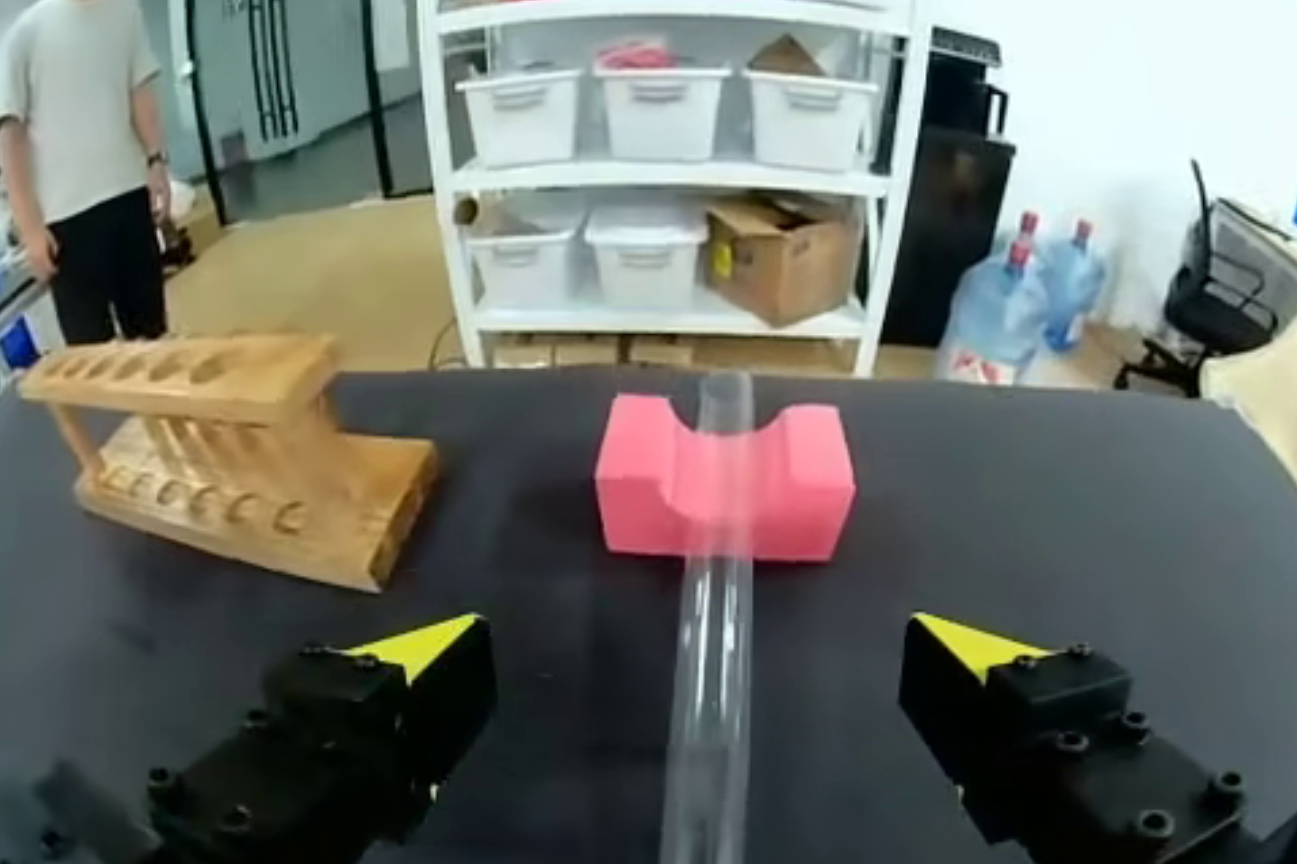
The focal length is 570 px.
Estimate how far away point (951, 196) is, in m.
1.43
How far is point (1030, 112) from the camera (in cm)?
151.6
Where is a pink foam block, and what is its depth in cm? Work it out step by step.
Pixel: (659, 494)
Edge pixels: (596, 472), (853, 488)
Size in pixels = sqrt((853 - 596)^2 + (488 - 472)^2) = 257 px
Physical size: about 8.0 cm
Distance = focal length * physical size / size in pixels = 570 * 8.0 / 257 = 17.7 cm
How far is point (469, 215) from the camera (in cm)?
127.2
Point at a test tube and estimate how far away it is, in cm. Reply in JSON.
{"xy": [727, 616], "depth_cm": 14.9}
